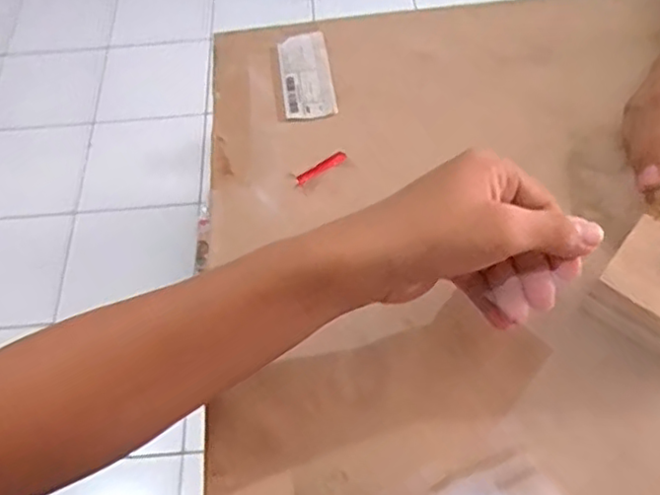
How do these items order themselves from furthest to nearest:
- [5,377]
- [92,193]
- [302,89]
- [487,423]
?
[92,193]
[302,89]
[487,423]
[5,377]

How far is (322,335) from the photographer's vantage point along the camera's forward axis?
16.13 inches

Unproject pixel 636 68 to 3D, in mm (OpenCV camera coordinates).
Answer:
(236, -138, 518)

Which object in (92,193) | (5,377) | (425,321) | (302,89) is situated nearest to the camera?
(5,377)

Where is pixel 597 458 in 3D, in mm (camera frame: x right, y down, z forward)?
(141, 111, 356)

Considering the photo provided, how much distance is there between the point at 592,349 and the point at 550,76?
0.23m

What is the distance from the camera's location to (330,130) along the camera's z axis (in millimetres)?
516

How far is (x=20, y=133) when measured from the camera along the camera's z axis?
2080 millimetres

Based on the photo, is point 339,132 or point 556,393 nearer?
point 556,393

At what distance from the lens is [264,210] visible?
0.48 metres

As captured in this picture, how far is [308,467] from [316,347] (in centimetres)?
7.2

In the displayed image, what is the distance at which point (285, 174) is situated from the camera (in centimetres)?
49.5

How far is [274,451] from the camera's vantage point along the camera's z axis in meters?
0.37

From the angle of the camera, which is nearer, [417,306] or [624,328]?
[624,328]

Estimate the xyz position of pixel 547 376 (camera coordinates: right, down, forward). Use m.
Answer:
(0.122, 0.072, 0.377)

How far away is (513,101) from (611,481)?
277mm

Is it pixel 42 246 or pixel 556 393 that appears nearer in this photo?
pixel 556 393

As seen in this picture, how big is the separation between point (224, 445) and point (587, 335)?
0.21 metres

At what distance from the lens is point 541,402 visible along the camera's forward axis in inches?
14.59

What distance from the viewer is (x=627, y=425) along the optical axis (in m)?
0.36

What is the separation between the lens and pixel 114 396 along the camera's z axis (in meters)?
0.33

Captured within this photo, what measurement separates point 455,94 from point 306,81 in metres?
0.12

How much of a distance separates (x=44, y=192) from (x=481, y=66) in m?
1.66
